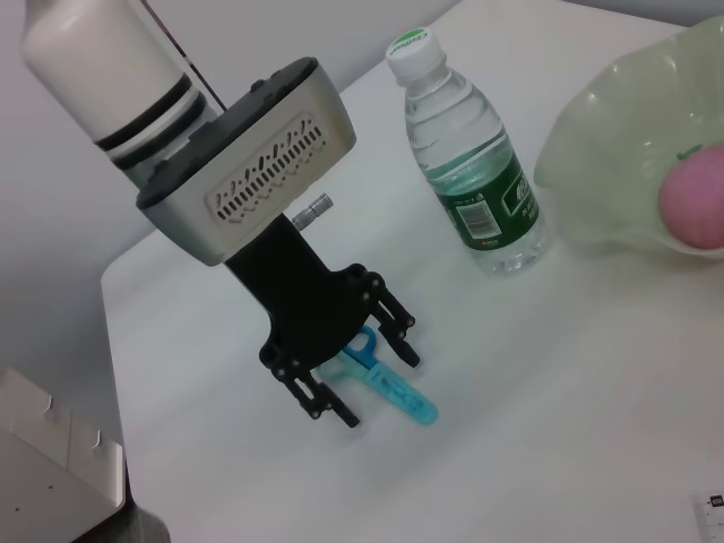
Operator: If a loop walks image rows from top to bottom, which of the bottle at 460,146 or the scissors does it hit first?
Robot: the bottle
Operator: To push the pale green fruit plate at 654,104 aside, should the gripper travel along the left or right part of the frame?
Robot: right
